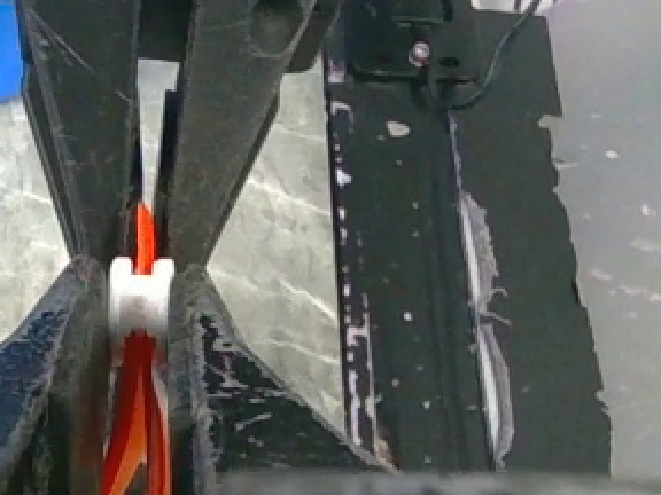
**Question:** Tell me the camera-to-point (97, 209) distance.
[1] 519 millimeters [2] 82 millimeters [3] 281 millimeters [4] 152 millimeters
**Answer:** 4

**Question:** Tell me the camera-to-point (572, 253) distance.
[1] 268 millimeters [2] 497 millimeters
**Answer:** 2

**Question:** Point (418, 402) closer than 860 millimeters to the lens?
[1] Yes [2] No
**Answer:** 1

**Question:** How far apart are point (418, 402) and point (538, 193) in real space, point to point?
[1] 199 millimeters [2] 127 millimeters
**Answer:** 2

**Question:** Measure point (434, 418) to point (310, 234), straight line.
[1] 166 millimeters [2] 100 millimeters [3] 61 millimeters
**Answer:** 2

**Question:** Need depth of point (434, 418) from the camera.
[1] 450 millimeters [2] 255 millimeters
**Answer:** 1

